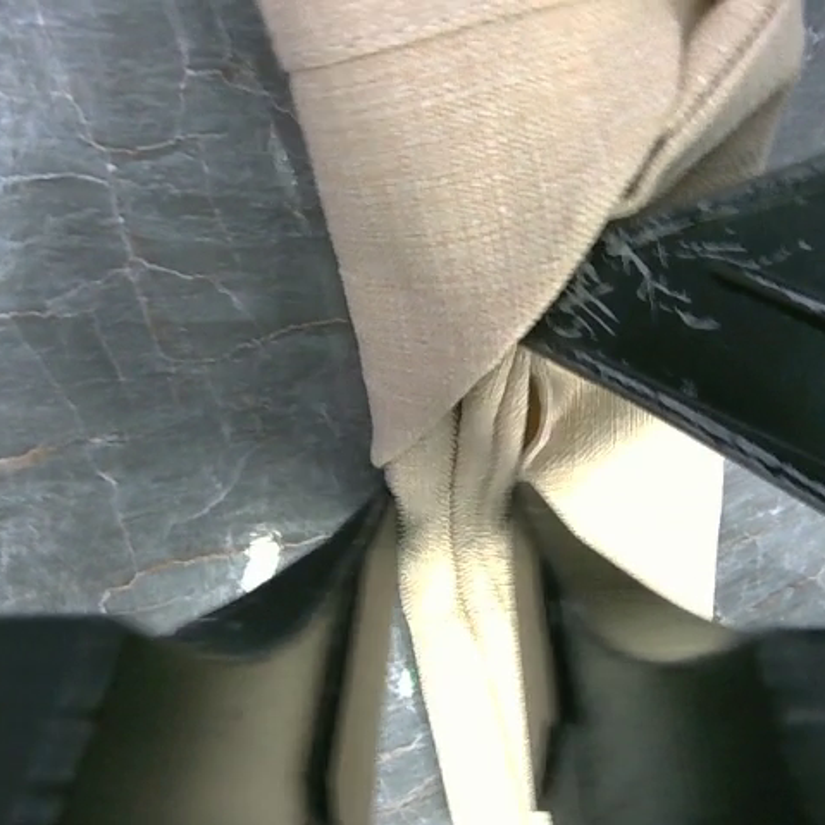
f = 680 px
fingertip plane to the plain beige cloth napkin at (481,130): 1.4 cm
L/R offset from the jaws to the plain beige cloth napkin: right: 0.5 cm
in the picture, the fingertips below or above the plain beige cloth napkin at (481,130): below
